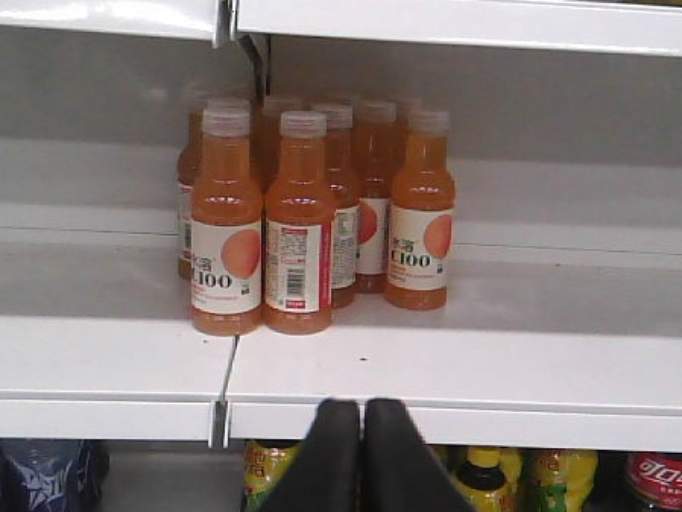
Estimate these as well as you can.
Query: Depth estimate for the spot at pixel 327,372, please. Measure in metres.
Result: About 0.623 m from the camera.
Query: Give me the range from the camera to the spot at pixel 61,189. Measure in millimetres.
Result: The spot at pixel 61,189 sits about 867 mm away.
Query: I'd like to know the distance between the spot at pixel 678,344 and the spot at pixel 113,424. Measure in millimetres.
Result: Looks like 513 mm.
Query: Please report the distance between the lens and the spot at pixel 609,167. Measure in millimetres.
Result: 877 mm.
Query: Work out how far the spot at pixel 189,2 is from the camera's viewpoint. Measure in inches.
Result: Approximately 18.7 in.
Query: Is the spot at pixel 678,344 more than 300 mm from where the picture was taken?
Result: yep
